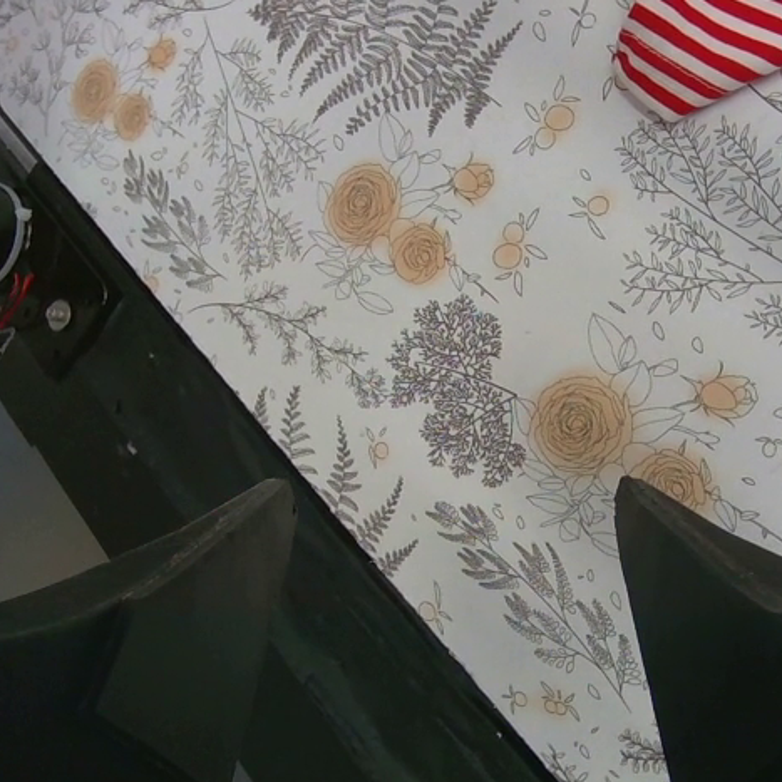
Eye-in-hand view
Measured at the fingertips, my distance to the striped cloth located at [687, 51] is 19.3 cm.
